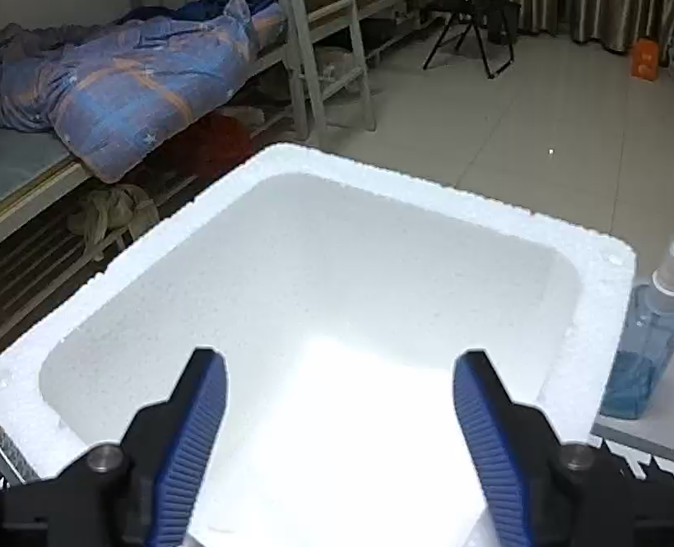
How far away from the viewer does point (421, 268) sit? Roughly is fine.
21 centimeters
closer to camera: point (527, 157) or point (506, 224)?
Point (506, 224)
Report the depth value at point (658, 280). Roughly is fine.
23 centimeters
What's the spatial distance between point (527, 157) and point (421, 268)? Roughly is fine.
192 centimeters
